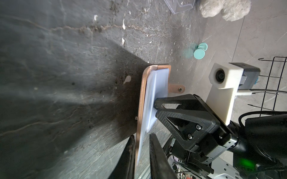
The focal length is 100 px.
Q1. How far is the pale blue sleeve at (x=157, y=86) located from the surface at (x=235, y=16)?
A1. ~39.2 cm

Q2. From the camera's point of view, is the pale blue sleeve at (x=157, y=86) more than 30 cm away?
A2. No

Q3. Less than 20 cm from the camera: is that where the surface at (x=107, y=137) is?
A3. Yes

